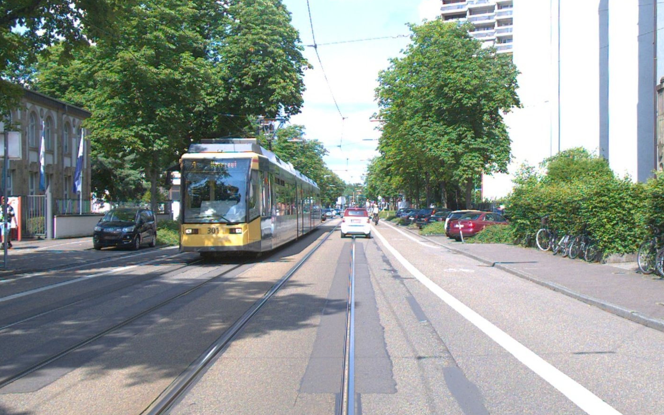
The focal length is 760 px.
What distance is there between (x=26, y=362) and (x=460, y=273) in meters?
12.6

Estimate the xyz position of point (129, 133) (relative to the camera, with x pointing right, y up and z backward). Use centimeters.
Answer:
(-901, 314, -3448)

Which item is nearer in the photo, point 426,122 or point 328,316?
point 328,316

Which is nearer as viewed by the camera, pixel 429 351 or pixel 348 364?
pixel 348 364

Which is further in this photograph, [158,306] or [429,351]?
[158,306]

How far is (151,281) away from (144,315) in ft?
17.7

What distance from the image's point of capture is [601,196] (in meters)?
19.8

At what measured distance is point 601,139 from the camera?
44.6 m

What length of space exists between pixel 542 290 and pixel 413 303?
3.53 m

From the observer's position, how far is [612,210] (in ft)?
64.3

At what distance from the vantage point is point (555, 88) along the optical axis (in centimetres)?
5120

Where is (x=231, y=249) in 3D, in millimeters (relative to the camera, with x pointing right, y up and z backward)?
(-2747, -1092, -20972)

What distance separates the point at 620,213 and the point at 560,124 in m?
27.3

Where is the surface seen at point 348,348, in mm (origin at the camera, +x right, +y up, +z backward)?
(188, -1500, -8473)

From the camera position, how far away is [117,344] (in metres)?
8.78

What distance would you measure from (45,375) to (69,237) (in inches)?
1203

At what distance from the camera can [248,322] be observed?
10.6 metres

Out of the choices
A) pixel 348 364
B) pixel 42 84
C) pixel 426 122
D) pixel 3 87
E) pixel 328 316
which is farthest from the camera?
pixel 42 84

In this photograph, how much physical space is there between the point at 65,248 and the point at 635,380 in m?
27.8

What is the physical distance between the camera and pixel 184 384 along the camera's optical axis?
6.80 metres

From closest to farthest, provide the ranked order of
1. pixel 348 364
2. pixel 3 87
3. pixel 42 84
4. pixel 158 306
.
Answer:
pixel 348 364 < pixel 158 306 < pixel 3 87 < pixel 42 84

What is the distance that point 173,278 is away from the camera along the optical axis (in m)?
17.4

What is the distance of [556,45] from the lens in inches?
2016
